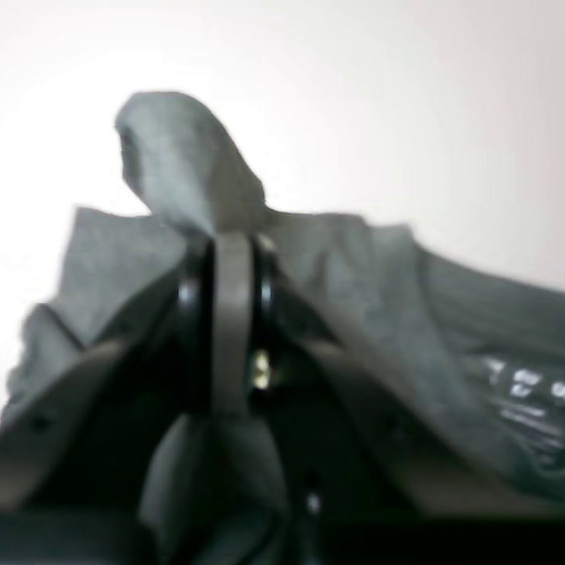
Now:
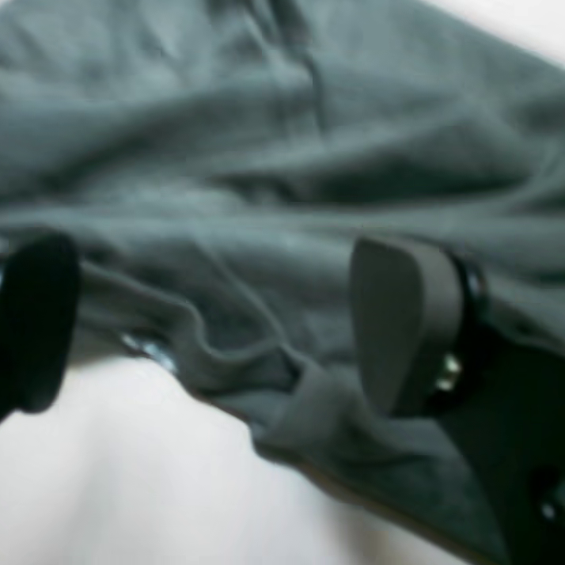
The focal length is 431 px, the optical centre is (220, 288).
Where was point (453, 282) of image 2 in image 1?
moved
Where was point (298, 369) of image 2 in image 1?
out of view
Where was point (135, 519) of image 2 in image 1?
out of view
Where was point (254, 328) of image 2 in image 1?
out of view
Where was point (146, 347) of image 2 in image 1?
out of view
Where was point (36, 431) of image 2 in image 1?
out of view
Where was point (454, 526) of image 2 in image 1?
out of view
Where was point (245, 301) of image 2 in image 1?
out of view
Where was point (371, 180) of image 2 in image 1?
out of view
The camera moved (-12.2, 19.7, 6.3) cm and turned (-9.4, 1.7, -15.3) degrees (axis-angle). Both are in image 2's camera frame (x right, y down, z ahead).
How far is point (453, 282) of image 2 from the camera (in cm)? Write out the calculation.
In image 1: it moved, so can't triangulate
Depth by eye: about 7.2 cm
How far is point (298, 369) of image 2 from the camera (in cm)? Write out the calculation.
In image 1: out of view, so can't triangulate
Depth by eye: about 15.8 cm
